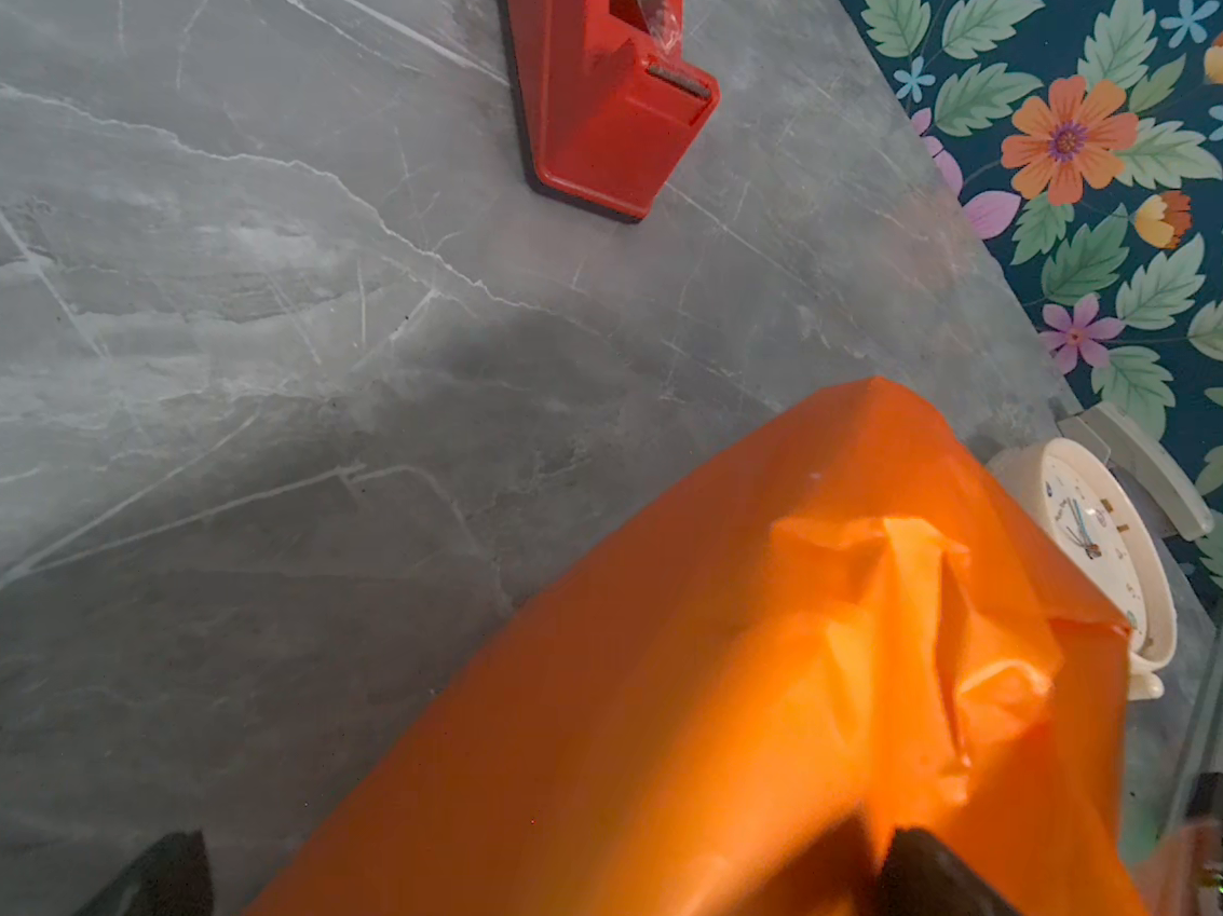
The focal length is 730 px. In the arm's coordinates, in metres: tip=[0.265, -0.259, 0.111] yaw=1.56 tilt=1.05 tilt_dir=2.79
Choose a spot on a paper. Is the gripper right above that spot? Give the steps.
Paper: pixel (675, 703)
Going straight down, the gripper lands at: (543, 883)
Offset right in the picture ≈ 0.009 m
Offset up in the picture ≈ 0.019 m
Picture right, in the arm's axes = (cos(yaw), sin(yaw)) = (cos(1.56), sin(1.56)) = (0.011, 1.000)
Picture up, in the arm's axes = (-sin(yaw), cos(yaw)) = (-1.000, 0.011)
Move = offset right × picture right + offset up × picture up = 0.009 × (0.011, 1.000) + 0.019 × (-1.000, 0.011) = (-0.019, 0.009) m
Target = tip + move = (0.265, -0.259) + (-0.019, 0.009) = (0.246, -0.250) m
Distance to move = √((-0.019)² + 0.009²) = 0.021 m
Lined up (within 0.02 m)? 0.021 ≥ 0.02, so no
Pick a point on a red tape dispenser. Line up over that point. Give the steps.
Red tape dispenser: pixel (602, 31)
Going straight down, the gripper lands at: (543, 883)
Offset right in the picture ≈ 0.058 m
Offset up in the picture ≈ 0.278 m
Picture right, in the arm's axes = (cos(yaw), sin(yaw)) = (cos(1.56), sin(1.56)) = (0.011, 1.000)
Picture up, in the arm's axes = (-sin(yaw), cos(yaw)) = (-1.000, 0.011)
Move = offset right × picture right + offset up × picture up = 0.058 × (0.011, 1.000) + 0.278 × (-1.000, 0.011) = (-0.277, 0.061) m
Target = tip + move = (0.265, -0.259) + (-0.277, 0.061) = (-0.012, -0.198) m
Distance to move = √((-0.277)² + 0.061²) = 0.284 m
Lined up before the move (within 0.02 m)? 0.284 ≥ 0.02, so no
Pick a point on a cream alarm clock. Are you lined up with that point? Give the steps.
Cream alarm clock: pixel (1090, 536)
Going straight down, the gripper lands at: (543, 883)
Offset right in the picture ≈ 0.402 m
Offset up in the picture ≈ 0.155 m
Picture right, in the arm's axes = (cos(yaw), sin(yaw)) = (cos(1.56), sin(1.56)) = (0.011, 1.000)
Picture up, in the arm's axes = (-sin(yaw), cos(yaw)) = (-1.000, 0.011)
Move = offset right × picture right + offset up × picture up = 0.402 × (0.011, 1.000) + 0.155 × (-1.000, 0.011) = (-0.151, 0.404) m
Target = tip + move = (0.265, -0.259) + (-0.151, 0.404) = (0.114, 0.145) m
Distance to move = √((-0.151)² + 0.404²) = 0.431 m
Lined up (within 0.02 m)? 0.431 ≥ 0.02, so no
